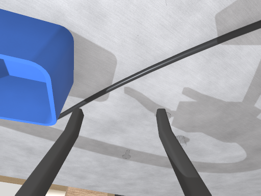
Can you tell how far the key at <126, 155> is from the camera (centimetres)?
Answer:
Estimated at 33.9 cm.
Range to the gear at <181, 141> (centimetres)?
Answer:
That's 26.8 cm.
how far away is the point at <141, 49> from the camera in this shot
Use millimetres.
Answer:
It's 155 mm away.
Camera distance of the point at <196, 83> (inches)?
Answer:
Close to 7.3 in.
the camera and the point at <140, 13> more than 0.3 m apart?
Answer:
No
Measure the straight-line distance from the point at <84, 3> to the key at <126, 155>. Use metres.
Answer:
That's roughly 0.300 m.
